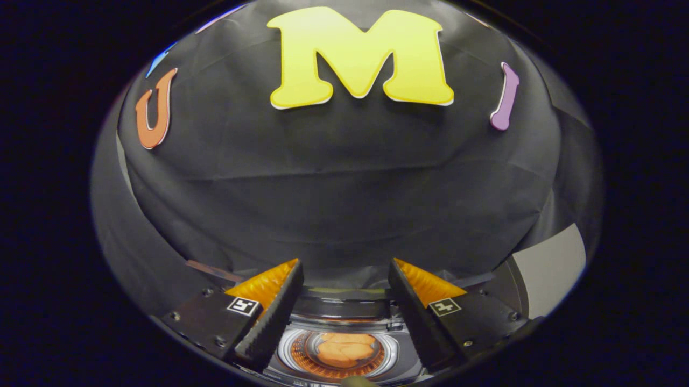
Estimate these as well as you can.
farthest of pixel (429, 195) and pixel (255, 304): pixel (429, 195)
depth of pixel (446, 133): 33.4 cm
pixel (246, 122) range from camera: 28.9 cm
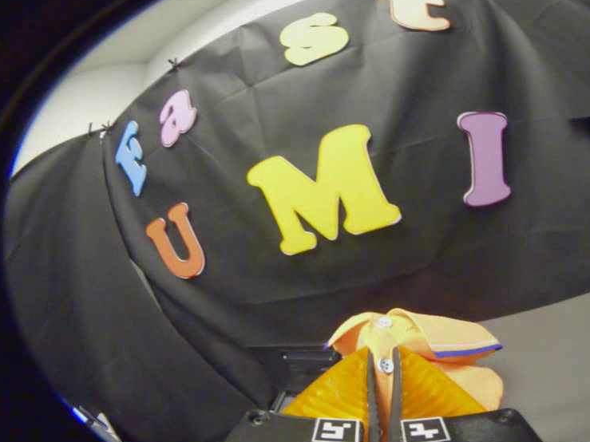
farthest of pixel (496, 316) and pixel (447, 85): pixel (496, 316)
depth of pixel (194, 282): 98.2 cm
pixel (310, 377) range from camera: 48.3 cm
